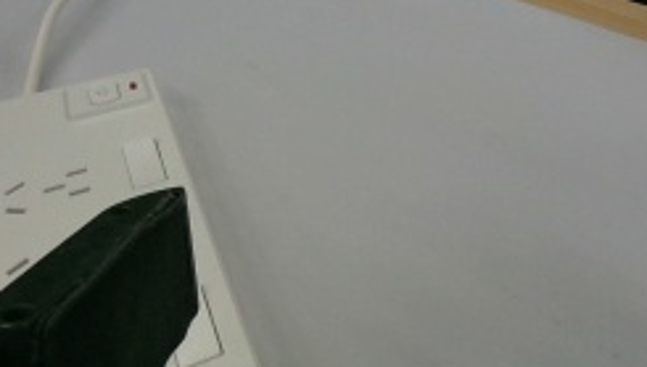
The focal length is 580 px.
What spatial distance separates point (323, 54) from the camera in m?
0.35

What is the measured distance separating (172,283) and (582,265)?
0.618 ft

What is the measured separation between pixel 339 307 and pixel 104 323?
15.7cm

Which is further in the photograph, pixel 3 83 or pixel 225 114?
pixel 3 83

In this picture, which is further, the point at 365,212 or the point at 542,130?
the point at 542,130

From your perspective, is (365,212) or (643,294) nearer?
(643,294)

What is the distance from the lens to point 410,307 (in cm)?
21.8

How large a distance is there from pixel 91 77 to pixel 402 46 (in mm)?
184

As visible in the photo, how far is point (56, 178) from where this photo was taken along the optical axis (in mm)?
249

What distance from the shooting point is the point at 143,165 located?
251 millimetres

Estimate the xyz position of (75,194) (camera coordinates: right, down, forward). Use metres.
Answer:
(-0.097, 0.004, 0.242)

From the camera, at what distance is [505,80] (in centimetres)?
32.4

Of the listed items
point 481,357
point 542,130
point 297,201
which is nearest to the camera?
point 481,357

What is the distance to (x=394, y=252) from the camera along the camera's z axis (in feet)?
0.78

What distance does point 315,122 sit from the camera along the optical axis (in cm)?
30.5

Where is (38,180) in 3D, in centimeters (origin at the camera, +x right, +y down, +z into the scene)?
(-11.4, -0.1, 24.9)

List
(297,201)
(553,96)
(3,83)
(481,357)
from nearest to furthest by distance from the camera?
(481,357) < (297,201) < (553,96) < (3,83)

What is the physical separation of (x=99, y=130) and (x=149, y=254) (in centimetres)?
20.7

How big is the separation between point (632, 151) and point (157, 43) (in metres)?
0.29

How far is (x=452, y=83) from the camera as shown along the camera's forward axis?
1.063 ft

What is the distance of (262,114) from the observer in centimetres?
31.2

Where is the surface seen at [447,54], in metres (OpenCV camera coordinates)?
(0.077, -0.080, 0.348)

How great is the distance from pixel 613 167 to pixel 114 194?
0.23 meters
